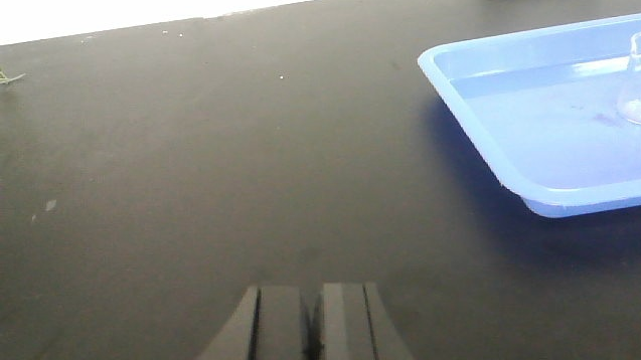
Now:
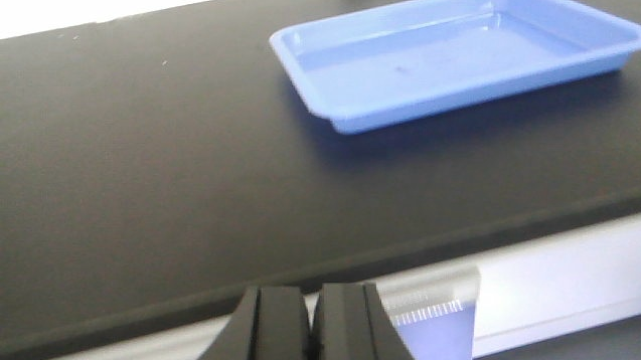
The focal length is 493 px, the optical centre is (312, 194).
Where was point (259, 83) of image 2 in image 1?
[400, 118]
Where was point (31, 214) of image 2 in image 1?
[126, 284]
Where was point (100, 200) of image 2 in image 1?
[210, 276]
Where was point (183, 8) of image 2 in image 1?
[298, 7]
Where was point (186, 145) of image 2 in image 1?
[316, 202]
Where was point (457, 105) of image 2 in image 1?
out of view
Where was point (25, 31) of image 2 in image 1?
[128, 23]
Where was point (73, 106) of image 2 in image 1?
[178, 126]
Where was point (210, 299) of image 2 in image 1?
out of view
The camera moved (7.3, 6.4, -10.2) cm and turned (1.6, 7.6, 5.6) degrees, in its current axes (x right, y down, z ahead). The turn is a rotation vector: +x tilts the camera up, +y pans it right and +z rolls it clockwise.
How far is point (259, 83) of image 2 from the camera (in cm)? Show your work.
Same point in image 1: (400, 118)
Lens distortion: small
With the camera's turn undone = (400, 118) rotated by (-1.6, -7.6, -5.6) degrees = (327, 128)
Parallax in x = 327 - 259 = 68 px
Pixels from centre = 327 - 312 = 15 px
Depth = (focal length * move right - pixels from centre * move ahead) / parallax = (493 * 7.3 - 15 * (-10.2)) / 68 = (3598.9 - (-153)) / 68 = 3751.9 / 68 = 55.2 cm
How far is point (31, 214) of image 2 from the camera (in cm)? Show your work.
Same point in image 1: (126, 284)
Lens distortion: small
With the camera's turn undone = (126, 284) rotated by (-1.6, -7.6, -5.6) degrees = (57, 327)
Parallax in y = 327 - 214 = 113 px
Pixels from centre = 327 - 194 = 133 px
Depth = (focal length * move down - pixels from centre * move ahead) / parallax = (493 * 6.4 - 133 * (-10.2)) / 113 = (3155.2 - (-1356.6)) / 113 = 4511.8 / 113 = 39.9 cm
